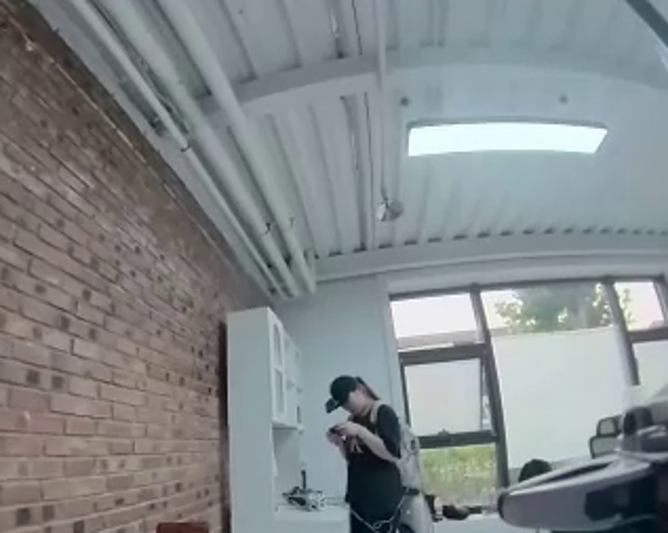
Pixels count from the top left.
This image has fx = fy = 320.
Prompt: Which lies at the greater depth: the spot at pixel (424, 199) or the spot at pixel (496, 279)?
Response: spot at pixel (496, 279)

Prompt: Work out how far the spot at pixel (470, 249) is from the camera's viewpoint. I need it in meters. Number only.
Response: 3.13

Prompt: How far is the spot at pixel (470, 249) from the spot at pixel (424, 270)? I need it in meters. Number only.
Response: 0.48

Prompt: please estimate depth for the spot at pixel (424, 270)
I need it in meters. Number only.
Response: 3.19

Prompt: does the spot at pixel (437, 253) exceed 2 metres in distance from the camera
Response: yep

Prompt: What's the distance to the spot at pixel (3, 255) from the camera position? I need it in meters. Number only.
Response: 0.54

